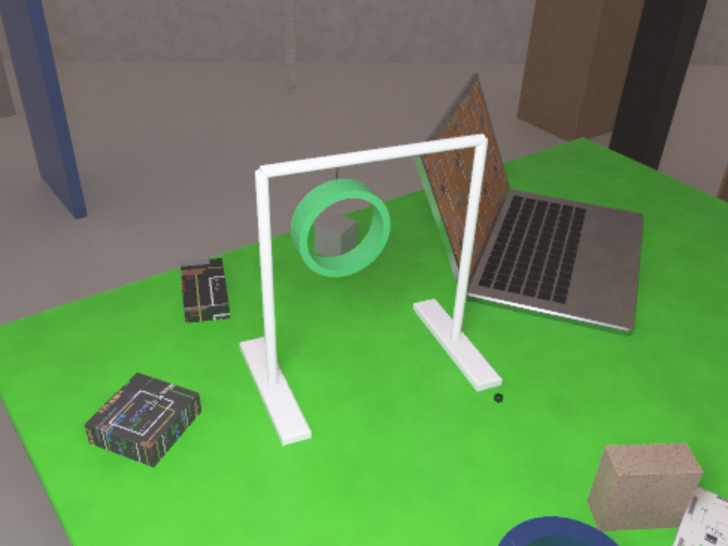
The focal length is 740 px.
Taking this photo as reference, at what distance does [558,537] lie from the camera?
0.593 meters

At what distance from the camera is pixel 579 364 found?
84.4cm

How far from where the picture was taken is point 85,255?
87.25 inches

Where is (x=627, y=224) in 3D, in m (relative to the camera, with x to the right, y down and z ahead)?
(0.388, -0.071, 1.095)

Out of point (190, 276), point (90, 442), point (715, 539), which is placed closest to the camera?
point (715, 539)

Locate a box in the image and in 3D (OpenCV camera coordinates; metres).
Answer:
(205, 290), at (-0.193, 0.021, 0.902)

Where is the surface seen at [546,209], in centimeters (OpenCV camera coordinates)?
(27.6, -9.5, 112.4)

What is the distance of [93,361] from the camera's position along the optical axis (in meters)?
0.820

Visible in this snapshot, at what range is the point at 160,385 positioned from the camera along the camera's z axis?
0.751 m

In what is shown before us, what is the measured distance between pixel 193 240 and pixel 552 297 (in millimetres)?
1579

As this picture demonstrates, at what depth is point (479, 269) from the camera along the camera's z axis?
0.981 m

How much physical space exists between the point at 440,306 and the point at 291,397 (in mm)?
238

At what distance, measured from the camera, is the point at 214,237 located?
2326 mm

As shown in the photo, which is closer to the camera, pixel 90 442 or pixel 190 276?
pixel 90 442

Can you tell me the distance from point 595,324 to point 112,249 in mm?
1713

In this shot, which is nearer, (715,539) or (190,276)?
(715,539)

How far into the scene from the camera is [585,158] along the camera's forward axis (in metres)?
1.309

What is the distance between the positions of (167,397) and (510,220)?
0.580 metres
